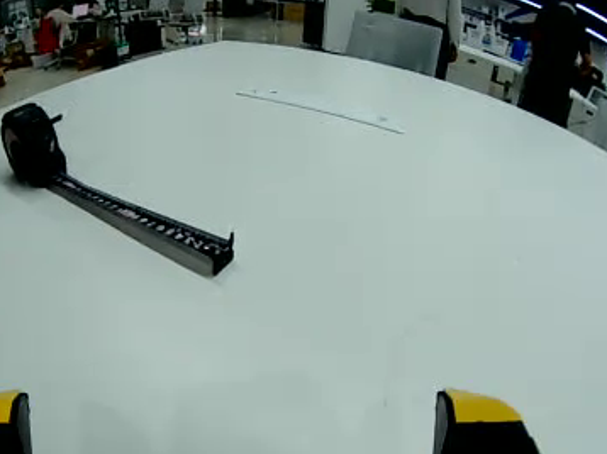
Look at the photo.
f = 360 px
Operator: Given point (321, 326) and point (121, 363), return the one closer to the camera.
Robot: point (121, 363)
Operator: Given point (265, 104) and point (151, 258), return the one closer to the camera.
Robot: point (151, 258)
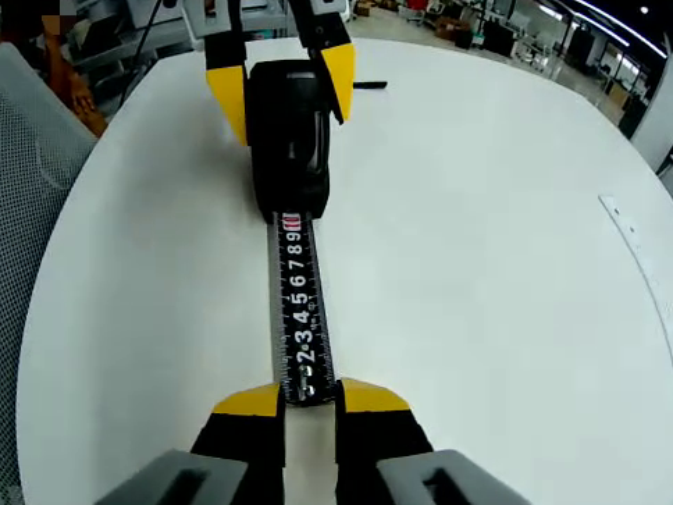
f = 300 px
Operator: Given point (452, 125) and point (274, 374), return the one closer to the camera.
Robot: point (274, 374)
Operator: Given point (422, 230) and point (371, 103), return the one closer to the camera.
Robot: point (422, 230)
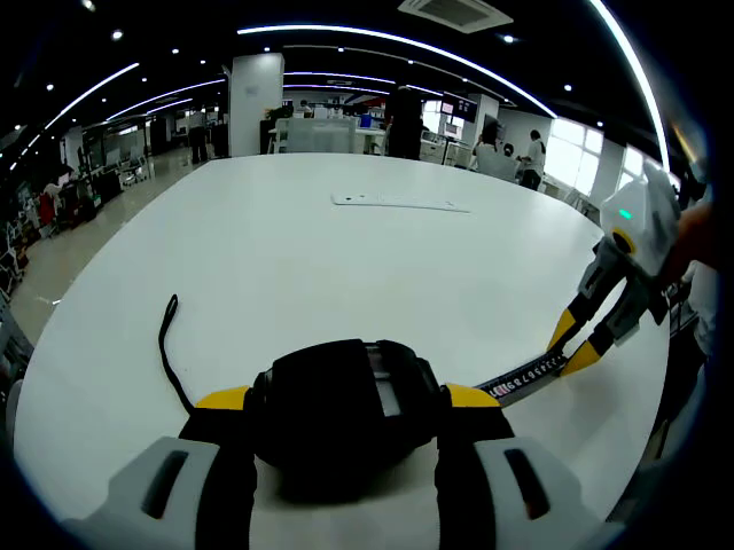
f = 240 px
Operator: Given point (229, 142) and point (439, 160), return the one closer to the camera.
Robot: point (439, 160)
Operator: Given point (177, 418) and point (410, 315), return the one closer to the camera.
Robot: point (177, 418)
